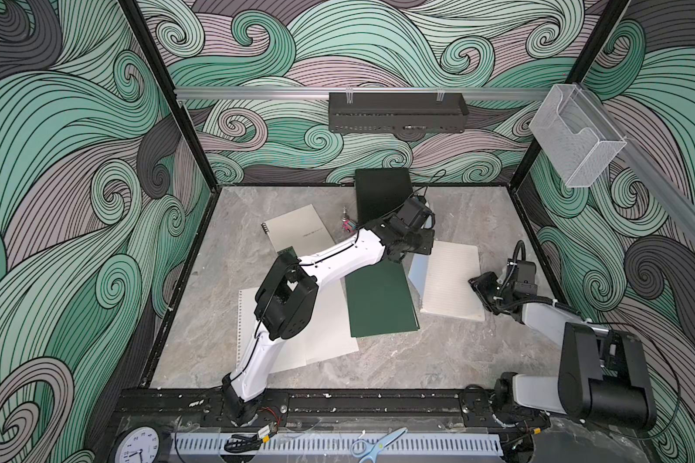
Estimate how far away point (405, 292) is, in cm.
94.7
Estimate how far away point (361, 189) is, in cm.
115.3
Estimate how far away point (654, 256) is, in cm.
70.9
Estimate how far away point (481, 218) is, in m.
1.137
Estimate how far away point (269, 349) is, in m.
0.565
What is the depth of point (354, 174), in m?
1.221
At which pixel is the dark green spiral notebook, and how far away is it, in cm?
(380, 299), 93.1 cm
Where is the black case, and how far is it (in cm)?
(378, 189), 116.6 cm
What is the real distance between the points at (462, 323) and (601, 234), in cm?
44.8
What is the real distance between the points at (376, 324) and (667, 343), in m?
0.644
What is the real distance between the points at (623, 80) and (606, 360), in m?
0.702
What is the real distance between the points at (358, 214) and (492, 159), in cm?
56.7
